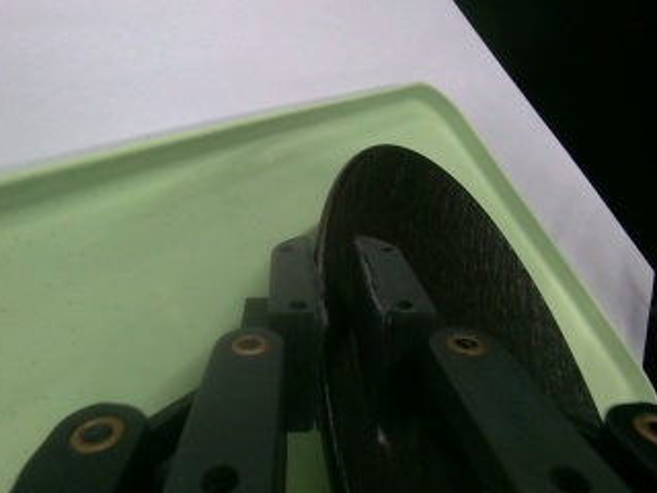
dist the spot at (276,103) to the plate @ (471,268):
114 mm
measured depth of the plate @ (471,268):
188 mm
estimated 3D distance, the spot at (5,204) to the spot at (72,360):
43 mm
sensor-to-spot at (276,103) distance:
209 mm
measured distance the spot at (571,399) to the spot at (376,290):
138 mm
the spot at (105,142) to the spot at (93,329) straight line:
65 mm
